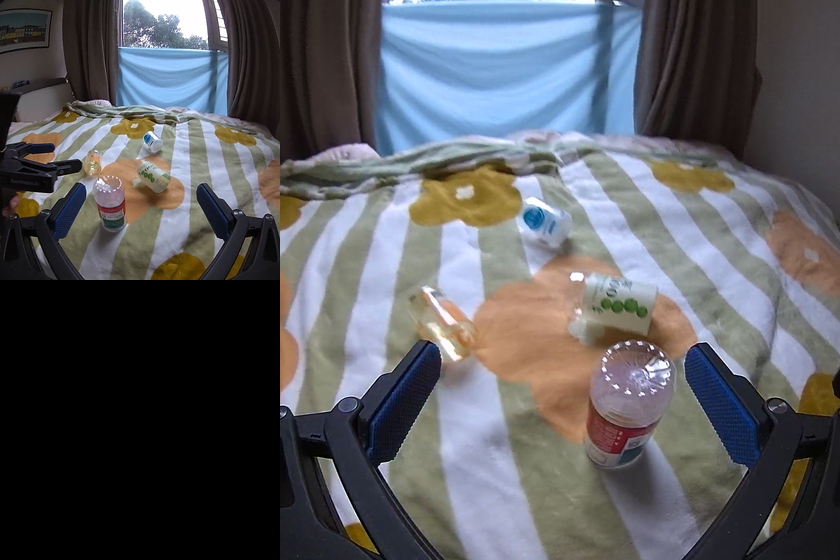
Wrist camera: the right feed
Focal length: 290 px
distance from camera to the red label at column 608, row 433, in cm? Roughly 20 cm
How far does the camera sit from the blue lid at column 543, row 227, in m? Roughly 0.47 m
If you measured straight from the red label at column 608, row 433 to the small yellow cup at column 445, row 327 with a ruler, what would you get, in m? Roughly 0.20 m
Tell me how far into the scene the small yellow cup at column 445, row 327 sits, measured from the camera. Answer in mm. Roughly 294 mm
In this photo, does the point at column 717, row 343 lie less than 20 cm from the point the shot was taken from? No
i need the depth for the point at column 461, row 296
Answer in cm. Roughly 40 cm
